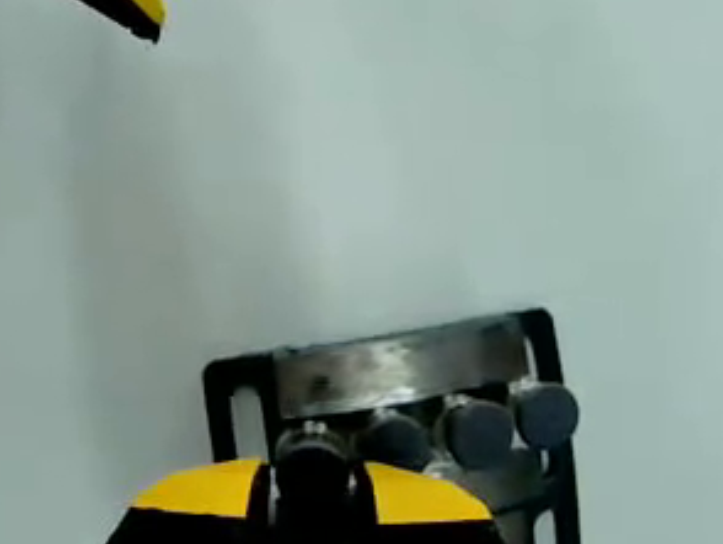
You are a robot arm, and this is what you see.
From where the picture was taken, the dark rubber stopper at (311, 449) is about 12 cm away.
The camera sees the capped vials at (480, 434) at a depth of 13 cm.
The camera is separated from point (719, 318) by 22 cm.
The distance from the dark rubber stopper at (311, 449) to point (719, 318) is 21 cm.
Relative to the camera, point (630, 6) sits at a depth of 25 cm.
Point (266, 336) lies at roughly 20 cm from the camera.
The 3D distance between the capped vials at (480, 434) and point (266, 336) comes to 9 cm.
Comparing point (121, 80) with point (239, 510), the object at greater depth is point (121, 80).
